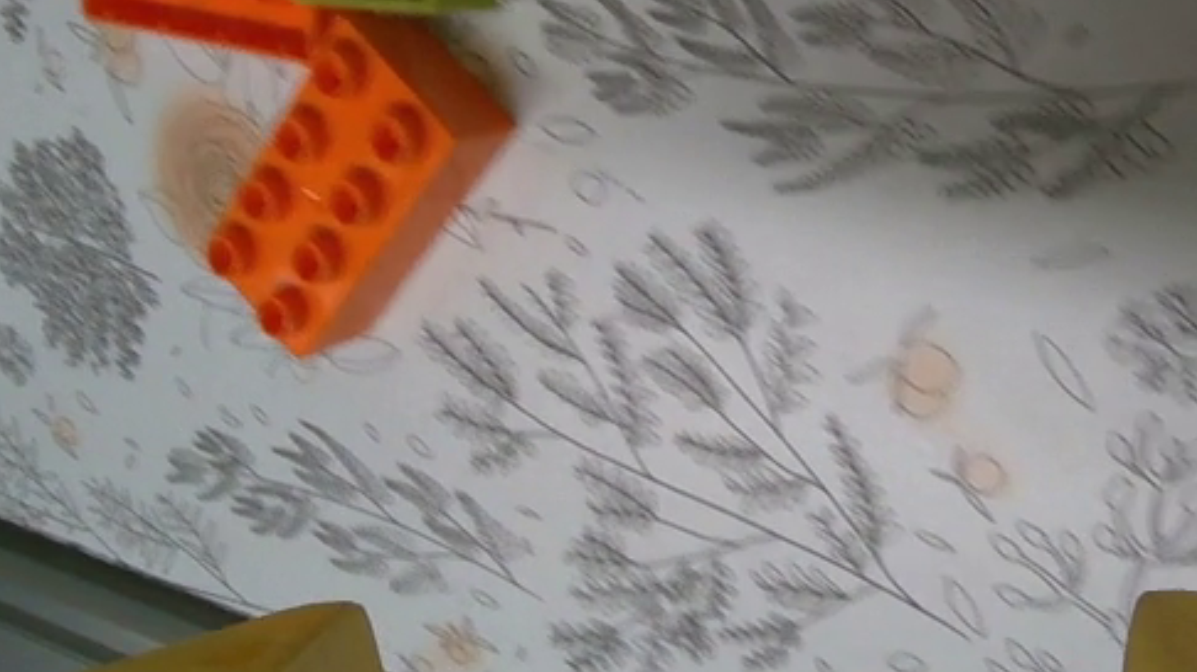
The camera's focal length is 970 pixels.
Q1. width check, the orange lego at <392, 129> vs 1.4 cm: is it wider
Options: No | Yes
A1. Yes

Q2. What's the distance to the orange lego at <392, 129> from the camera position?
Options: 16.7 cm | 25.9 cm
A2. 16.7 cm

